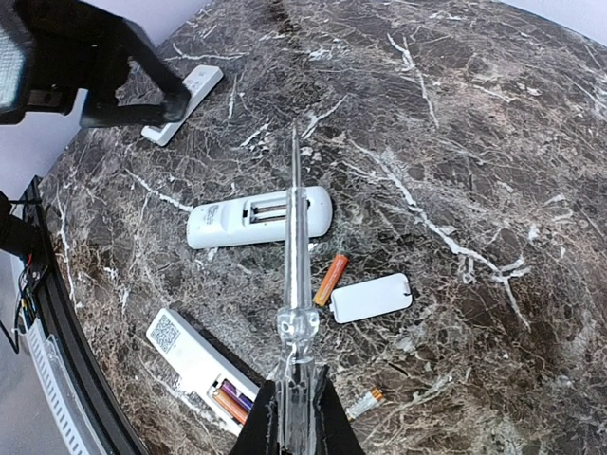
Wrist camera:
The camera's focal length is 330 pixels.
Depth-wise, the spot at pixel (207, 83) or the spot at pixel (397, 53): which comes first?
the spot at pixel (397, 53)
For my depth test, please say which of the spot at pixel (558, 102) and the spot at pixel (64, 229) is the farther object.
the spot at pixel (64, 229)
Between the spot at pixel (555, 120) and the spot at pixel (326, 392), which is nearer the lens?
the spot at pixel (326, 392)
